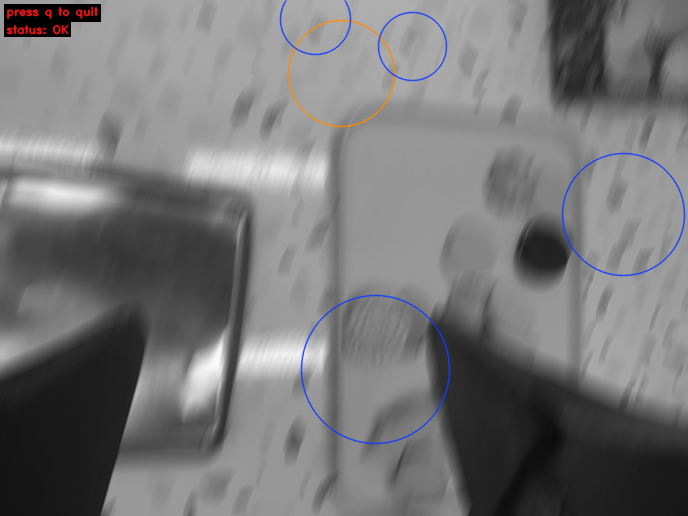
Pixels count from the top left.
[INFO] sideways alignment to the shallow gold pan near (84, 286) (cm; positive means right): -13.5
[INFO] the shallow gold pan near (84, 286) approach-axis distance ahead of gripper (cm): 10.9
